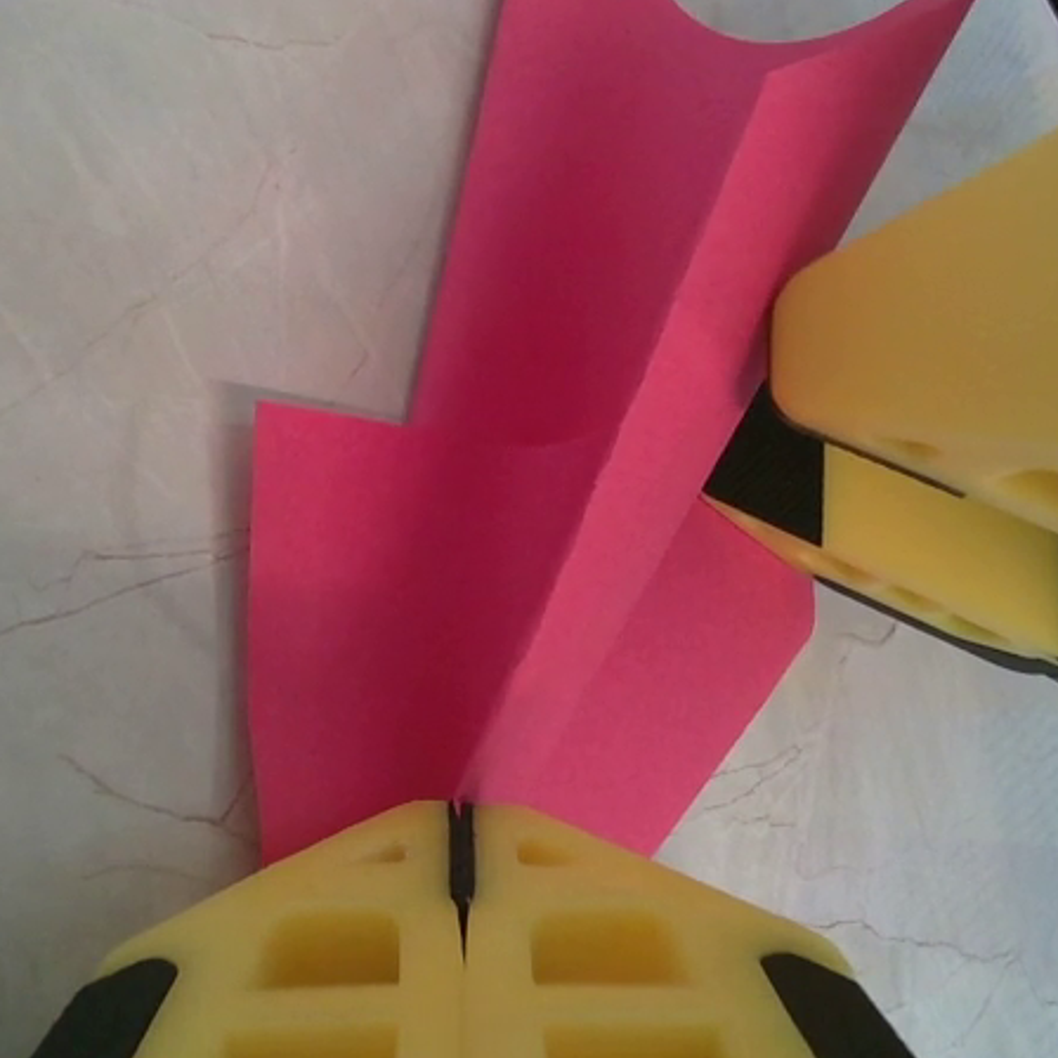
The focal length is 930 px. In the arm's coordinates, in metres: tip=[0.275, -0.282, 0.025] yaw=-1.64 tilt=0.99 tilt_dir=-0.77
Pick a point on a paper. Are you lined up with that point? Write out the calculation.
Paper: at (504, 608)
Going straight down, the gripper lands at: (407, 849)
Error right in the picture ≈ 0.008 m
Error up in the picture ≈ 0.026 m
Picture right, in the arm's axes = (cos(yaw), sin(yaw)) = (cos(-1.64), sin(-1.64)) = (-0.069, -0.998)
Picture up, in the arm's axes = (-sin(yaw), cos(yaw)) = (0.998, -0.069)
Move = error right × picture right + error up × picture up = 0.008 × (-0.069, -0.998) + 0.026 × (0.998, -0.069) = (0.025, -0.010) m
Target = tip + move = (0.275, -0.282) + (0.025, -0.010) = (0.300, -0.292) m
Length of the move = √(0.025² + (-0.010)²) = 0.027 m
Lined up (within 0.02 m)? 0.027 ≥ 0.02, so no
